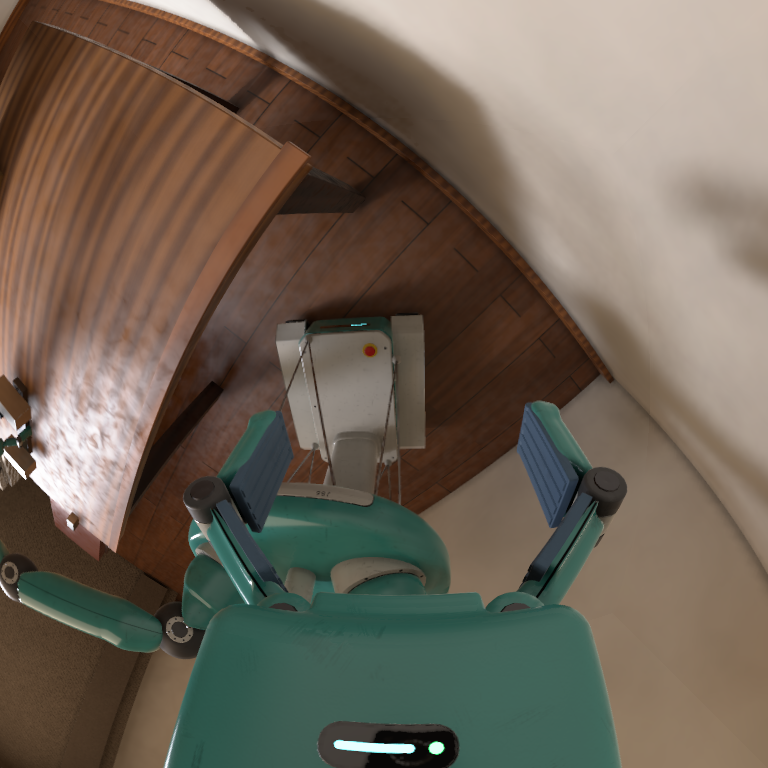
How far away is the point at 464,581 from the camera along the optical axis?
1164 millimetres

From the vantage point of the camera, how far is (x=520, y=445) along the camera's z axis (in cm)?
13.1

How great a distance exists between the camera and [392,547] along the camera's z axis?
47.7cm

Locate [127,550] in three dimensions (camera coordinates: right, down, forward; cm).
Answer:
(-255.9, 166.1, 240.9)

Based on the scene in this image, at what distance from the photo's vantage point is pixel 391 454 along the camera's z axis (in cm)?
123.6

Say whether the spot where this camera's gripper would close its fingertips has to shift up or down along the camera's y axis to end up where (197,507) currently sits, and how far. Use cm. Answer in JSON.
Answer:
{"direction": "down", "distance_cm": 1.7}

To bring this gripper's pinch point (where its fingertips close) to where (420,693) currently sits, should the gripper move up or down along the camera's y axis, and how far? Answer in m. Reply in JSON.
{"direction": "down", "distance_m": 0.025}

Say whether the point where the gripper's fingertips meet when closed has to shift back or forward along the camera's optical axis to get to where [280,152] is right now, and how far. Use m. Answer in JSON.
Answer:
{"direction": "forward", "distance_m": 0.126}

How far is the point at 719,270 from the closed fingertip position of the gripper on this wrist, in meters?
0.30

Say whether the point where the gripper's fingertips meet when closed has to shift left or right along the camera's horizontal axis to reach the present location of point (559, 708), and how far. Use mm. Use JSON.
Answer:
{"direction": "right", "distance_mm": 17}

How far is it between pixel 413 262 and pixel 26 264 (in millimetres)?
1082

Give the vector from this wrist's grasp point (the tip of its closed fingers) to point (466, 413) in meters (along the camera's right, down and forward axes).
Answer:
(0.339, 0.105, 1.256)

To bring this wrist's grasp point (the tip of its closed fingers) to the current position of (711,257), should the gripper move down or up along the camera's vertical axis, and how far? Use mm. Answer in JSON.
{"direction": "up", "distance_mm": 124}

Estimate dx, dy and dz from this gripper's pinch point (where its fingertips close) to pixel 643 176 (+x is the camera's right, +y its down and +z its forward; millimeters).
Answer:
(206, -190, 49)

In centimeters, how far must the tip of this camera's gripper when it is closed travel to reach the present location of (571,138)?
32.0

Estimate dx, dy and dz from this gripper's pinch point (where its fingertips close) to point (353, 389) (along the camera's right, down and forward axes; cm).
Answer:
(-10.8, -0.1, 97.7)

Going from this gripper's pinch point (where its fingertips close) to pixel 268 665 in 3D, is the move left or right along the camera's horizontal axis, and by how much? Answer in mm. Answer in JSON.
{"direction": "left", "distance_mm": 26}

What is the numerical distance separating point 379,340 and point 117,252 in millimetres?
785

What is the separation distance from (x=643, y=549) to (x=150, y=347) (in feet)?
3.98

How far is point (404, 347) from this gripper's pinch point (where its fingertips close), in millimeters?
976
